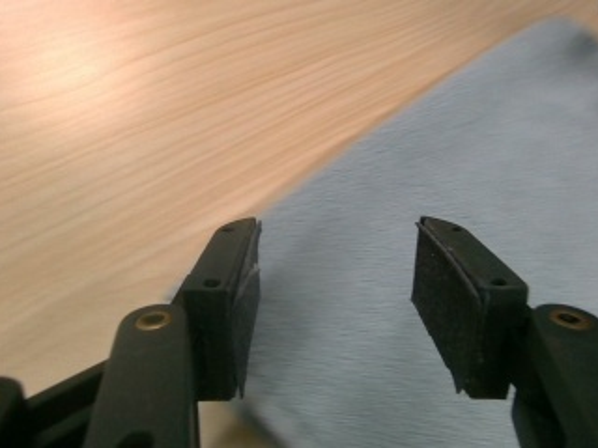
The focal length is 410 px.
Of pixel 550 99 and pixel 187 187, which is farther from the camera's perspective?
pixel 550 99

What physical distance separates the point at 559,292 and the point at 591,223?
0.059 m

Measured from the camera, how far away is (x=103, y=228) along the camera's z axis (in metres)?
0.159

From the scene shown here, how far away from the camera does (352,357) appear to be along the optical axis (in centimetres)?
15.2

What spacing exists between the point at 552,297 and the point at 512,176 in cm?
7.3

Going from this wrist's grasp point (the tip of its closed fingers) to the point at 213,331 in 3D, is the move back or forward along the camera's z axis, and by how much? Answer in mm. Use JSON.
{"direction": "back", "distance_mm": 39}

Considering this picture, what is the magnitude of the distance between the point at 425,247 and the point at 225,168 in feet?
0.385

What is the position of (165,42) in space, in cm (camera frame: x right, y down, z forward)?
(-7.6, -10.4, 23.0)

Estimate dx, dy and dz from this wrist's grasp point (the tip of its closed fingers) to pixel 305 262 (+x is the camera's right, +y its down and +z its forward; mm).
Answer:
(-7, 9, 57)

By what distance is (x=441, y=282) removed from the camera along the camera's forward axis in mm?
87

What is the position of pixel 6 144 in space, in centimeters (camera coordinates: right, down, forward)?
(-12.4, -3.4, 17.0)

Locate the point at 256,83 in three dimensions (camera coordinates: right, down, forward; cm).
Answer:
(-2.4, -7.9, 22.8)

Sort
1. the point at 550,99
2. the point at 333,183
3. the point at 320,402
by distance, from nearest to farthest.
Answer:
the point at 320,402 → the point at 333,183 → the point at 550,99

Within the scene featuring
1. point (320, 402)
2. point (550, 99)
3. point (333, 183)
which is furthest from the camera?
point (550, 99)

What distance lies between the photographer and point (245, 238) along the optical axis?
96 mm

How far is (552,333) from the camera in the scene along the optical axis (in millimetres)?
63

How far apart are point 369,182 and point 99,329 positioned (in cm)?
13.4

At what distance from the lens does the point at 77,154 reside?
0.576ft

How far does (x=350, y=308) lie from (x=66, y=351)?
0.335 feet

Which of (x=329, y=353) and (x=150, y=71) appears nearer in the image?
(x=329, y=353)

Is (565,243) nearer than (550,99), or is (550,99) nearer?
(565,243)

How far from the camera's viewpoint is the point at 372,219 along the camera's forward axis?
190 mm

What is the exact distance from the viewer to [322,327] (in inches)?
6.16

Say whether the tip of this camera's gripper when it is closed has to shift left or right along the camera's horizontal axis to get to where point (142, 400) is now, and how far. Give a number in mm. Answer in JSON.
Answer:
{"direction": "left", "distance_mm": 30}

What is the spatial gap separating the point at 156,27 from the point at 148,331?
0.728 ft

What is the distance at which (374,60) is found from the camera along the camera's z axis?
0.878 ft

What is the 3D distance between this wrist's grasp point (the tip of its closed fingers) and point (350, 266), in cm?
6.2
